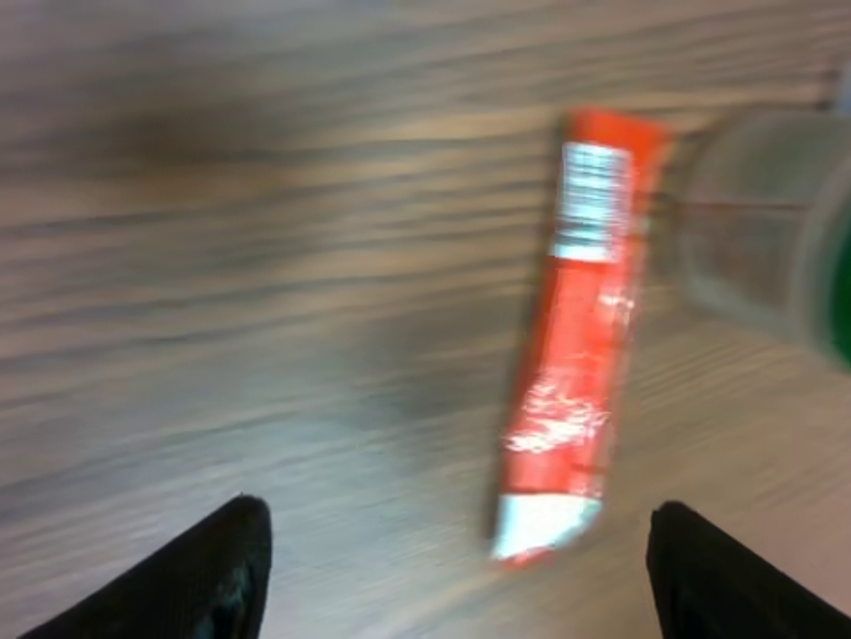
From the camera's view, the red packet is located, with respect to the hand, on the right.
Vertical direction in the photo, the red packet to the white label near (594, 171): up.
To line up with the gripper, the white label must be moved to the left in this image.
